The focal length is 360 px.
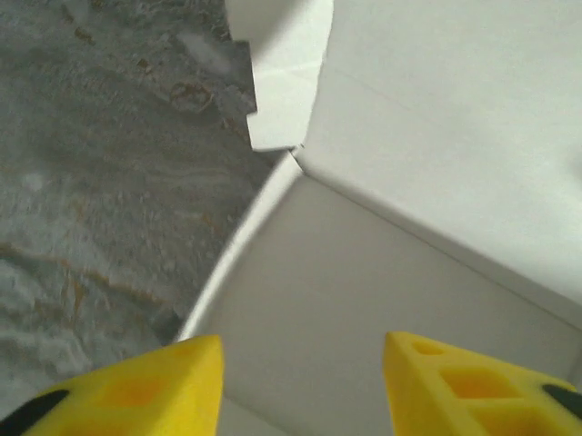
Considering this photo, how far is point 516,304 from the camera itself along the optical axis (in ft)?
0.705

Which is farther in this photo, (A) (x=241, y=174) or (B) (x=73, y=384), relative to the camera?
(A) (x=241, y=174)

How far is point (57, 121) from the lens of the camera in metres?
0.187

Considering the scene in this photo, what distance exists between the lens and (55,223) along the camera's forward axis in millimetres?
187

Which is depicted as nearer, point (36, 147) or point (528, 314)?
point (36, 147)

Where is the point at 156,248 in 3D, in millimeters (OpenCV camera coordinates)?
(-75, 16, 192)

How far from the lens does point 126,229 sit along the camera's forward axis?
191mm

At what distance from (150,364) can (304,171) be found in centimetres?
14.5

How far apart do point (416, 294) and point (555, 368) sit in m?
0.102

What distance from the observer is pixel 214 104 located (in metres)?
0.196

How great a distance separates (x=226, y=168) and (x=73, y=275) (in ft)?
0.326

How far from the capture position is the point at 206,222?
195 mm

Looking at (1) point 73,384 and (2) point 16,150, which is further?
(2) point 16,150

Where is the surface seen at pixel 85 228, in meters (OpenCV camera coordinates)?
(-0.112, 0.005, 0.189)

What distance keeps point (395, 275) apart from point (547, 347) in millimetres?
108

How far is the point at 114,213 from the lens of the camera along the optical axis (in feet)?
0.624

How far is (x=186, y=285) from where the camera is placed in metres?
0.194

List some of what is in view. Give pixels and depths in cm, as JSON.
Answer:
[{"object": "paper box", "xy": [364, 300], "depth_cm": 20.5}]
